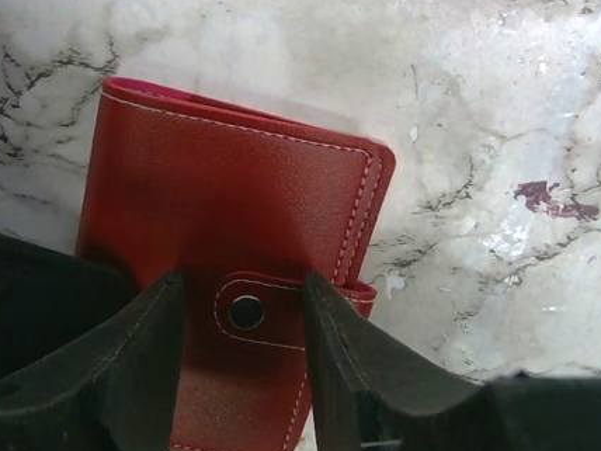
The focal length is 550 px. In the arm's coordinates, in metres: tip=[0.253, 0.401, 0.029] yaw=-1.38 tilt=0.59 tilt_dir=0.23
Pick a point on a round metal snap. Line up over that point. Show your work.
Round metal snap: at (246, 309)
Where the gripper would land: (242, 286)
Offset right in the image: about 0.001 m
Offset up in the image: about -0.006 m
Image right, in the arm's axes = (cos(yaw), sin(yaw)) = (cos(-1.38), sin(-1.38)) = (0.190, -0.982)
Image up, in the arm's axes = (-sin(yaw), cos(yaw)) = (0.982, 0.190)
Move = offset right * image right + offset up * image up = 0.001 * (0.190, -0.982) + (-0.006) * (0.982, 0.190) = (-0.006, -0.002) m
New position = tip + move = (0.253, 0.401) + (-0.006, -0.002) = (0.247, 0.399) m
Length of the move = sqrt((-0.006)^2 + (-0.002)^2) = 0.006 m
Lined up before the move (within 0.02 m)? 0.006 < 0.02, so yes
